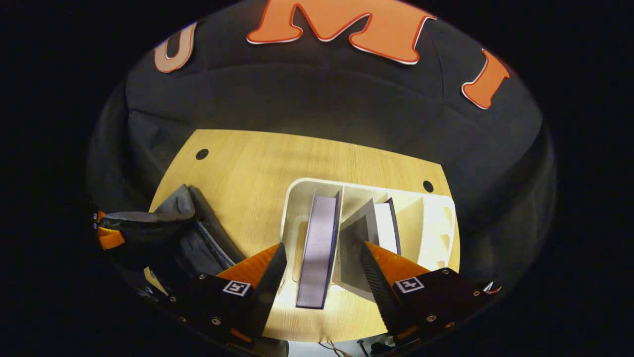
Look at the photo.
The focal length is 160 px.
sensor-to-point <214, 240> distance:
28.5 cm
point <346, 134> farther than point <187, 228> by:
21.5 cm
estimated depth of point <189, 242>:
28.1 cm
